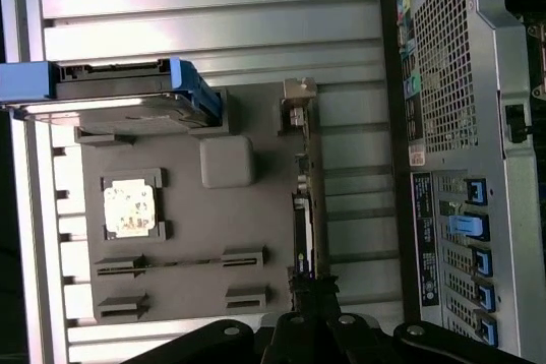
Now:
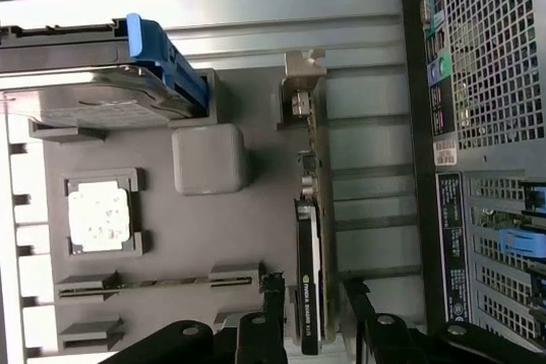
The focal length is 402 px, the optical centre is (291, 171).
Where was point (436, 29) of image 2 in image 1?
[409, 53]
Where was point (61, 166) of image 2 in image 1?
[97, 166]
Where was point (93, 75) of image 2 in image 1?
[142, 100]
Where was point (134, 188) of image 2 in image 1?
[159, 185]
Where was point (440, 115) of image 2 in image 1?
[413, 124]
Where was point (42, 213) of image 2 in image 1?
[80, 205]
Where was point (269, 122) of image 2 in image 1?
[271, 129]
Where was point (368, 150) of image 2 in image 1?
[354, 153]
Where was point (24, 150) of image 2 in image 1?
[64, 153]
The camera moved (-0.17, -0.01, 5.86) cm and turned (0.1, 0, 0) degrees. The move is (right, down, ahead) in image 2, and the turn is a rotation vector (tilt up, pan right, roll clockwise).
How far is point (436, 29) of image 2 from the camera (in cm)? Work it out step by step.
Match in image 1: (409, 53)
Lens distortion: small
Without the rotation = (409, 53) rotated by (-0.1, 0, 0) degrees = (409, 54)
Parallax in x = 409 - 436 = -27 px
Pixels from centre = 409 - 291 = 118 px
Depth = (focal length · move right - pixels from centre · move ahead) / parallax = (402 · (-0.17) - 118 · 5.86) / (-27) = (-68.34 - 691.48) / (-27) = -759.82 / (-27) = 28.1 cm
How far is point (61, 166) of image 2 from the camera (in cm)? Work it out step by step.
Match in image 1: (97, 166)
Lens distortion: small
Without the rotation = (97, 166) rotated by (-0.1, 0, 0) degrees = (97, 167)
Parallax in x = 97 - 61 = 36 px
Pixels from centre = 97 - 291 = -194 px
Depth = (focal length · move right - pixels from centre · move ahead) / parallax = (402 · (-0.17) - (-194) · 5.86) / 36 = (-68.34 - (-1136.84)) / 36 = 1068.5 / 36 = 29.7 cm
